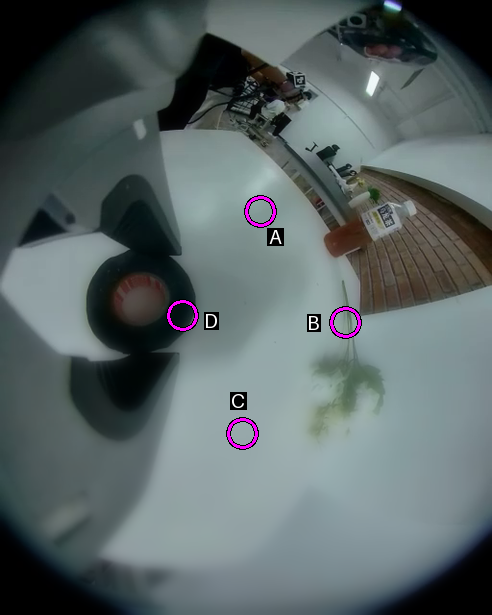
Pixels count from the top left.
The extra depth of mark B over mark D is 24.3 centimeters.
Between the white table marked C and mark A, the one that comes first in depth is the white table marked C.
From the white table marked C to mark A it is 33.0 centimeters.
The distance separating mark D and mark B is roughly 37.9 centimeters.
